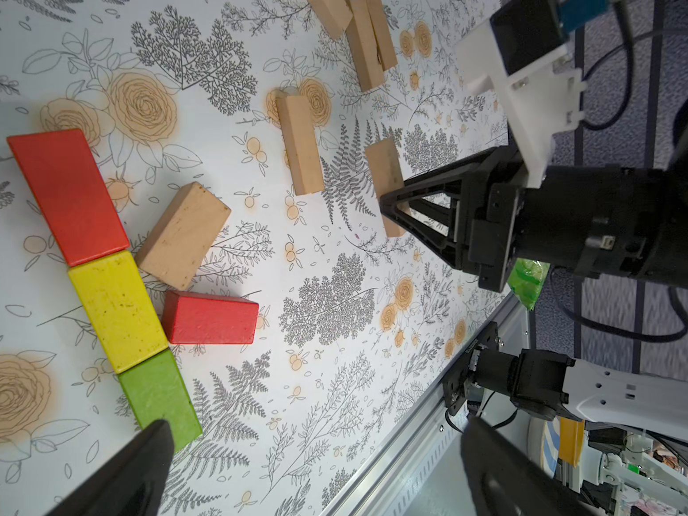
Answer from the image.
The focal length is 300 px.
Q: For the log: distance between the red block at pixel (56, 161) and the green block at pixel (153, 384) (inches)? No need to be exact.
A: about 5 inches
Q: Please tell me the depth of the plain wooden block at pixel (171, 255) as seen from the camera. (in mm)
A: about 178 millimetres
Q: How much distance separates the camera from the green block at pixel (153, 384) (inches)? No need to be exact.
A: about 7 inches
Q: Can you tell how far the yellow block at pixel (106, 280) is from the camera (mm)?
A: about 158 millimetres
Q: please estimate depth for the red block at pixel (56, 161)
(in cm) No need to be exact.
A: about 14 centimetres
